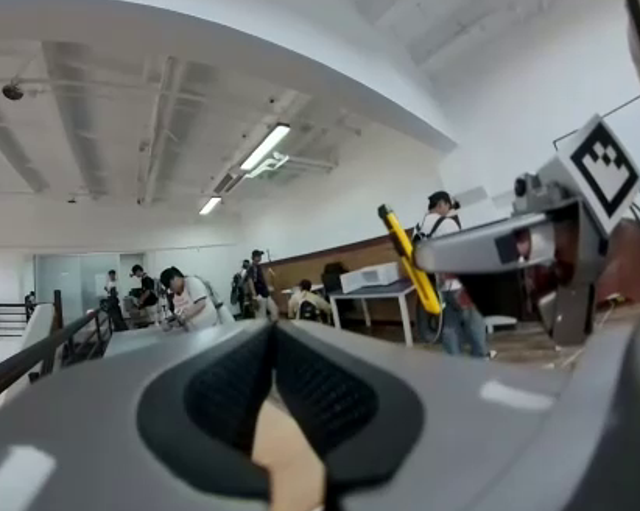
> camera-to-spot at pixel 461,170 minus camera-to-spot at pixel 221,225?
Close to -3.59 metres.
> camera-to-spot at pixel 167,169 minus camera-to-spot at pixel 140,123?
Close to 1.35 metres.
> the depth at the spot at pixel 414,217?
Looks like 3.40 metres.
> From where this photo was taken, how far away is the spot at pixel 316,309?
Roughly 3.69 metres from the viewpoint.
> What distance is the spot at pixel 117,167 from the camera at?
Roughly 3.28 metres.
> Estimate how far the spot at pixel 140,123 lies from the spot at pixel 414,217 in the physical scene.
Just about 4.29 metres.
